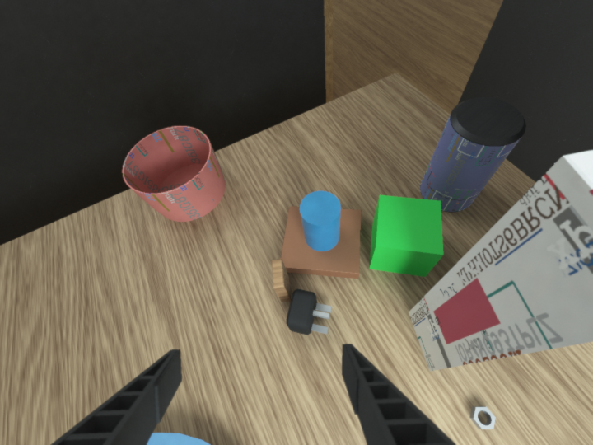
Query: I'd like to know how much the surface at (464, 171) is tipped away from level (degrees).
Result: 90
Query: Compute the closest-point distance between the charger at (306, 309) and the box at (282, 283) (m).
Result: 0.007
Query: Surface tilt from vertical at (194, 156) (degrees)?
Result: 6
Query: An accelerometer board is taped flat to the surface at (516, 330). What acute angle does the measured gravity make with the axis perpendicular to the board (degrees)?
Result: 90
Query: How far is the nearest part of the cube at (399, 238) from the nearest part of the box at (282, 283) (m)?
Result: 0.095
